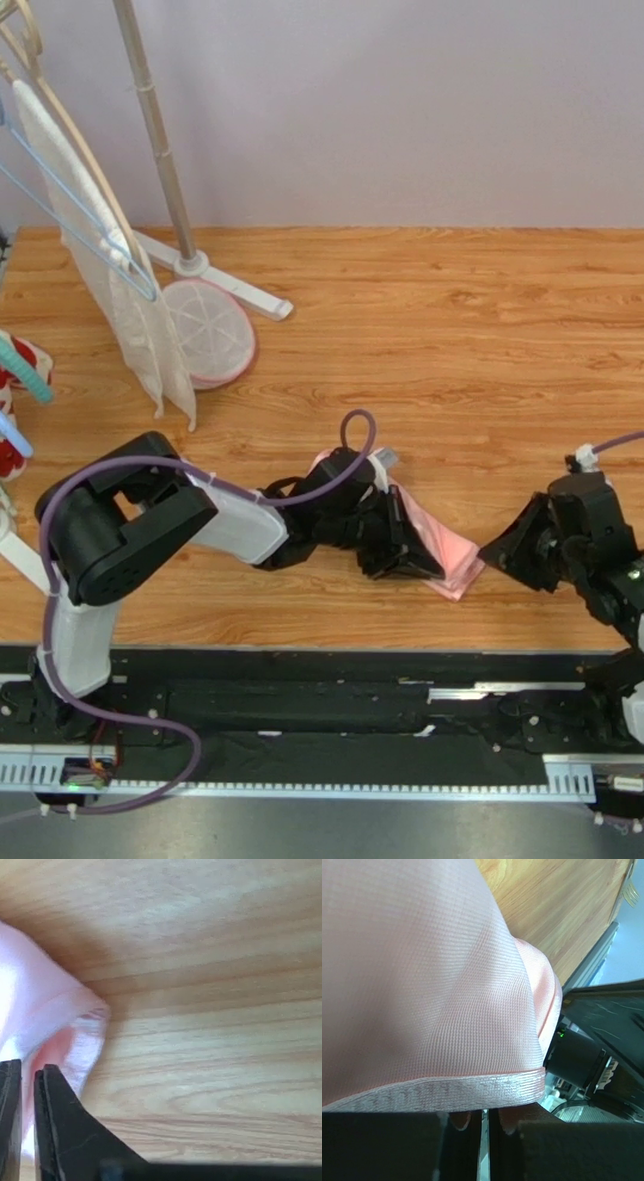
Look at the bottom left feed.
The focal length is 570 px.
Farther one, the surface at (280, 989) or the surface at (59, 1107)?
the surface at (280, 989)
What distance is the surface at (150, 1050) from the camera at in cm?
17.6 centimeters
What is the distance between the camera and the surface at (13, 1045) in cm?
16.0 centimeters
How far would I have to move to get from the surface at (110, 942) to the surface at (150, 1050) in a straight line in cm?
3.5 centimeters
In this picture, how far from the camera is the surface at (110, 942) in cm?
16.8 centimeters
